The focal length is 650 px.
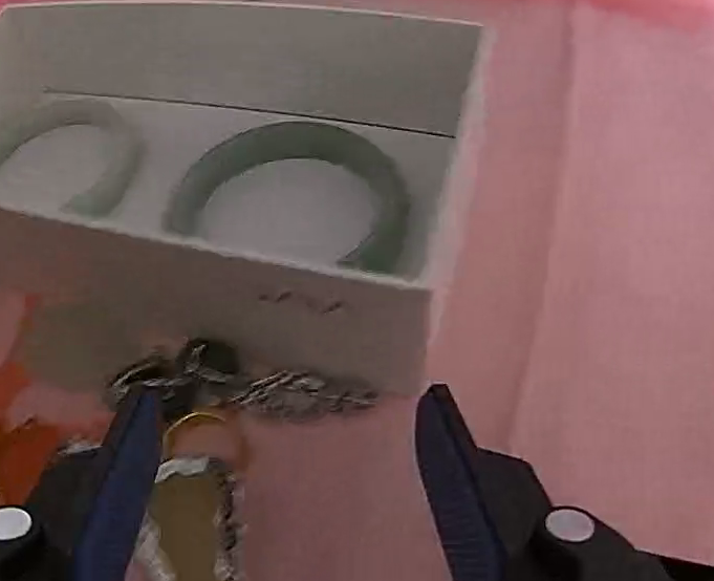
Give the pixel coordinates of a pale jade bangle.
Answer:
(117, 169)

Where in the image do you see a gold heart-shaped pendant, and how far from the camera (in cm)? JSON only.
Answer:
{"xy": [194, 569], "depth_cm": 13.3}

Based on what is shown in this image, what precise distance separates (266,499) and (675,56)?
0.22 meters

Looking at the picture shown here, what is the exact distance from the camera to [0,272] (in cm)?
17.7

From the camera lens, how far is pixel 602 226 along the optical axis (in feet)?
0.60

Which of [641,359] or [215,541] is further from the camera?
[641,359]

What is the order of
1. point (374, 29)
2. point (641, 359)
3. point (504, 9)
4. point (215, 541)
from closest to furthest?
point (215, 541) < point (641, 359) < point (374, 29) < point (504, 9)

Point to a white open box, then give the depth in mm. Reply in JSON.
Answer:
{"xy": [346, 304], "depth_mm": 132}

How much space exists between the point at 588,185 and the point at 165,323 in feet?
0.44

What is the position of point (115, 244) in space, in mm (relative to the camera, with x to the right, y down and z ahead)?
(-56, -10, 142)

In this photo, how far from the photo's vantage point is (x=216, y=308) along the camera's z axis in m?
0.15

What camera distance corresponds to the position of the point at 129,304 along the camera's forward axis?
0.16 metres

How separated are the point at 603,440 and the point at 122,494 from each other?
11.0 cm

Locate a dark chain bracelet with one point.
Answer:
[252,386]

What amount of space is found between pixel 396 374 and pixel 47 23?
192 mm

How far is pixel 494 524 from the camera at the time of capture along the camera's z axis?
0.280 feet

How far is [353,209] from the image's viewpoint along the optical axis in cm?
19.0

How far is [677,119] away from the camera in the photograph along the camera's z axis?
206 mm

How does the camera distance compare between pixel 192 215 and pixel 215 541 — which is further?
pixel 192 215

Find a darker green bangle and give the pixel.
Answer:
(388, 197)

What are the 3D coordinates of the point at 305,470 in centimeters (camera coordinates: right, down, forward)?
(-1.2, 4.3, 14.8)

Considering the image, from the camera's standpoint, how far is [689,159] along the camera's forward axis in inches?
7.70
